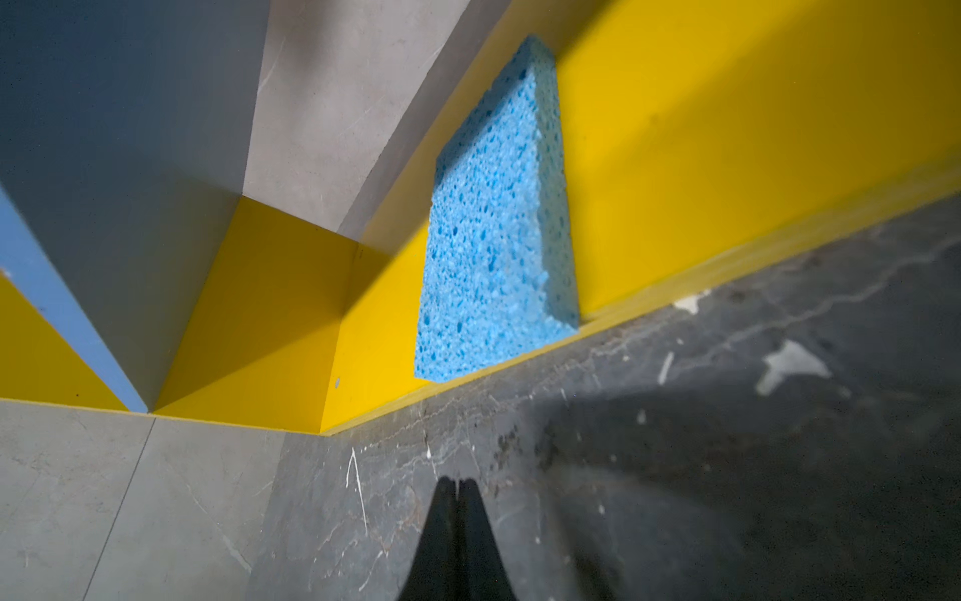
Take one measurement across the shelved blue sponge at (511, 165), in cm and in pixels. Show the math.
Real span ≈ 12.2 cm
Opposite edges: (494, 364), (522, 43)
Span in pixels = √((522 - 494)² + (364 - 43)²) = 322 px
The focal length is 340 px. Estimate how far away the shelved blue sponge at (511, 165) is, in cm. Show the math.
Depth = focal length × real span / span in pixels = 340 × 12.2 / 322 = 12.9 cm
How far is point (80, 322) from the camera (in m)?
0.11
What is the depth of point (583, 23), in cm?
13.1
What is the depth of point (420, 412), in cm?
18.1
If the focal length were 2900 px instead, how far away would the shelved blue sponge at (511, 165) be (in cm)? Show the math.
Depth = focal length × real span / span in pixels = 2900 × 12.2 / 322 = 109.9 cm
